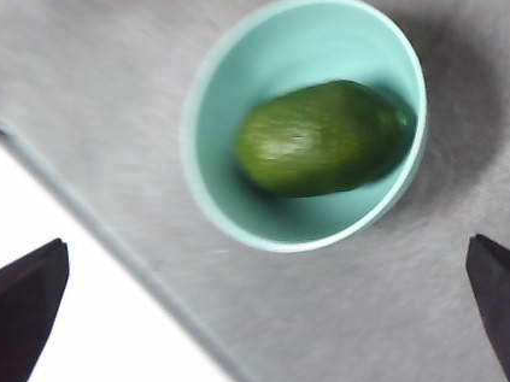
Estimate how far from the lens the teal bowl seen at (315,37) is.
=> 279 mm
L/R offset to the teal bowl seen at (315,37) from the tips?
=> 24 mm to the right
To get the teal bowl seen at (315,37) straight ahead of the gripper, up or down in its camera view?
=> up
